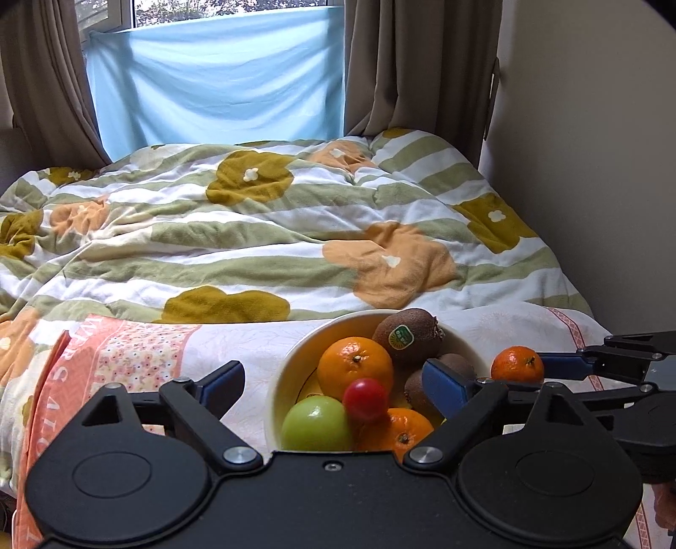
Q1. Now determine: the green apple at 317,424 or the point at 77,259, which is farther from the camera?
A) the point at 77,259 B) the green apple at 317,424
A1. A)

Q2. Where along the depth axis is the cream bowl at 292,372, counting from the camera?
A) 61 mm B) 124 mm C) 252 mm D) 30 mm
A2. C)

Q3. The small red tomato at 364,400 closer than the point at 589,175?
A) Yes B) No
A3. A)

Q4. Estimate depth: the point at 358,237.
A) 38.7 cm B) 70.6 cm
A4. B)

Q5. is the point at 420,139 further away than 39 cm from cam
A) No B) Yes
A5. B)

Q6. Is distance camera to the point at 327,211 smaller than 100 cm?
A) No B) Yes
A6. B)

